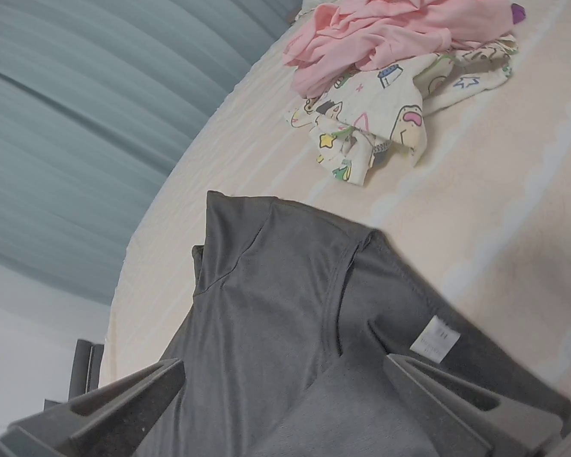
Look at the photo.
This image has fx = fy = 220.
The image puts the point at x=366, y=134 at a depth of 7.1 in.
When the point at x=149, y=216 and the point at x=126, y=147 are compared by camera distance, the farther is the point at x=126, y=147.
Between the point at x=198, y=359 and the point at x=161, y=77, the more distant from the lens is the point at x=161, y=77.
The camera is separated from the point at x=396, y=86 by 5.5 in.
